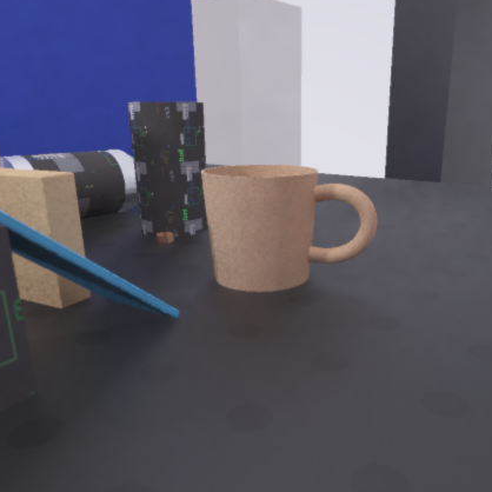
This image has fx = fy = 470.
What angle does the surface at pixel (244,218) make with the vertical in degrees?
4
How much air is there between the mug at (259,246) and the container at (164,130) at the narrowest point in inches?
3.8
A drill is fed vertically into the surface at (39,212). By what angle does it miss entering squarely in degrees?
90
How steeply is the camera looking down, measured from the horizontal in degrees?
15
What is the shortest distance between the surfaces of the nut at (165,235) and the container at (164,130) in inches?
0.4
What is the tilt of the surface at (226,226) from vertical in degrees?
4
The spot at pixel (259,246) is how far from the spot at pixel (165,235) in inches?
5.9
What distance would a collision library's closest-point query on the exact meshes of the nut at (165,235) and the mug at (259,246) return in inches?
3.4
